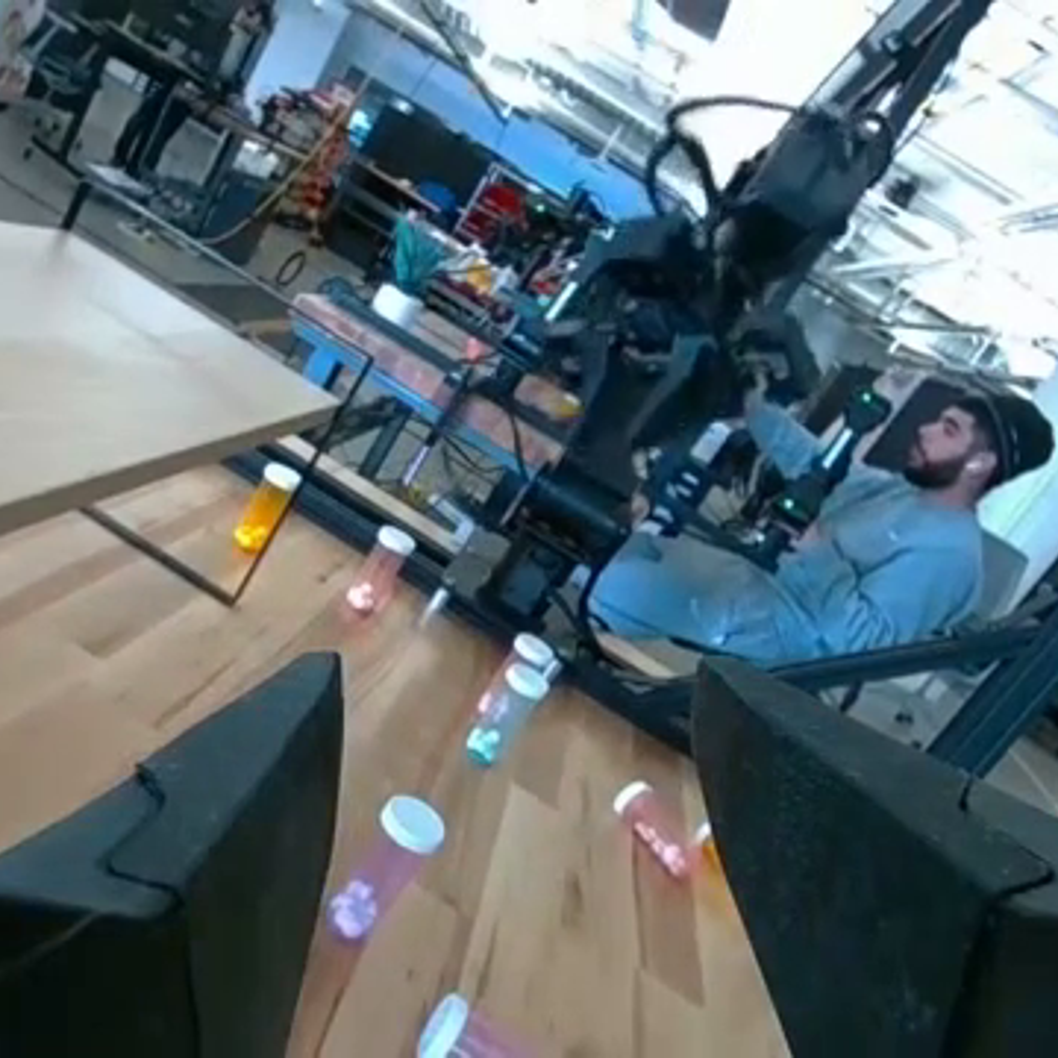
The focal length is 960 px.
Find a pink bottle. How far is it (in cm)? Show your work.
Position in the image: (407, 841)
Opposite edges: (332, 925), (428, 805)
Size in the image = √((428 − 332)² + (925 − 805)²) = 154 px
Actual size ≈ 6.6 cm
Depth = focal length × actual size ÷ size in the image = 960 × 6.6 ÷ 154 = 41.1 cm
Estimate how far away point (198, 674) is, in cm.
50.3
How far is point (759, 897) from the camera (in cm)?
9.2
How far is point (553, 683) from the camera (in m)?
0.757
